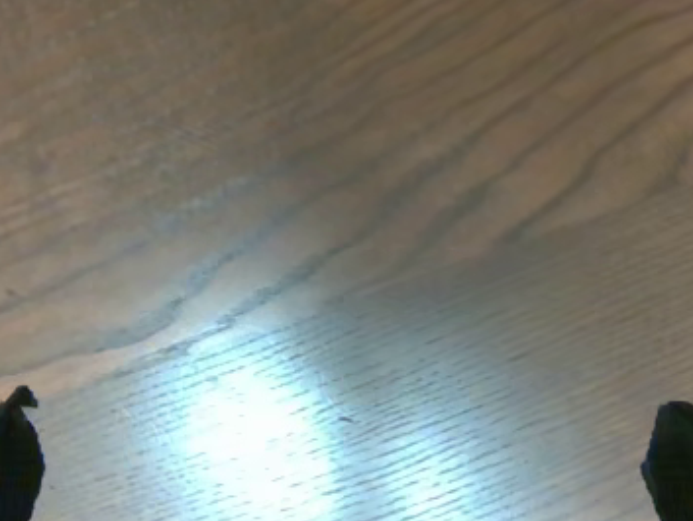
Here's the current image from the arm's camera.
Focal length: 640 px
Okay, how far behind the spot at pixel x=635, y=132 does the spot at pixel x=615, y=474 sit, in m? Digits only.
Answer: 0.050
